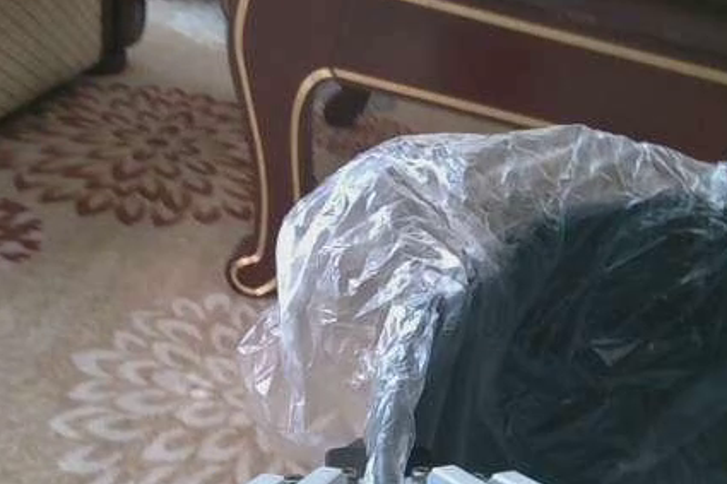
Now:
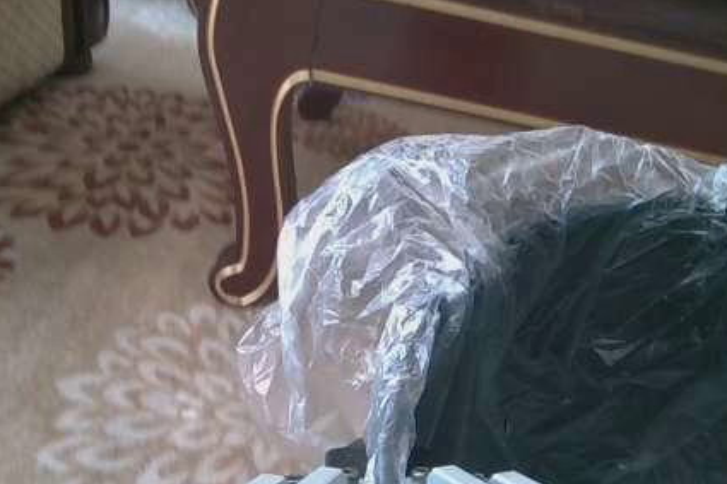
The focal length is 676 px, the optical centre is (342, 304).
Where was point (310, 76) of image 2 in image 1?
[331, 74]
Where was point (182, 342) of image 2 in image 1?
[196, 327]
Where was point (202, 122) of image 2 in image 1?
[229, 122]
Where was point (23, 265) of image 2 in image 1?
[48, 247]
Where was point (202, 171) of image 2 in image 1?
[226, 168]
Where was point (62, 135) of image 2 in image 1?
[94, 129]
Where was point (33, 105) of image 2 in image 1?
[67, 99]
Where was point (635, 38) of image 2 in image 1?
[648, 49]
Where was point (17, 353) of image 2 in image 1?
[38, 327]
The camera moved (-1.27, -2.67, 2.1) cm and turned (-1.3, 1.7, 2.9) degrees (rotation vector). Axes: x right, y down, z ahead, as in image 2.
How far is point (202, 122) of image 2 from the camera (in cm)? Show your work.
Same point in image 1: (229, 122)
Lens distortion: small
Without the rotation = (229, 122) rotated by (1.3, -1.7, -2.9) degrees = (198, 111)
Parallax in y = 111 − 122 = -11 px
Pixels from centre = 111 − 304 = -193 px
Depth = (focal length × move down − pixels from centre × move ahead) ÷ parallax = (676 × (-2.67) − (-193) × 2.1) ÷ (-11) = (-1804.92 − (-405.3)) ÷ (-11) = -1399.62 ÷ (-11) = 127.2 cm
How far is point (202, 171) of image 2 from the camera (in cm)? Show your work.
Same point in image 1: (226, 168)
Lens distortion: small
Without the rotation = (226, 168) rotated by (1.3, -1.7, -2.9) degrees = (197, 158)
Parallax in y = 158 − 171 = -13 px
Pixels from centre = 158 − 304 = -146 px
Depth = (focal length × move down − pixels from centre × move ahead) ÷ parallax = (676 × (-2.67) − (-146) × 2.1) ÷ (-13) = (-1804.92 − (-306.6)) ÷ (-13) = -1498.32 ÷ (-13) = 115.3 cm
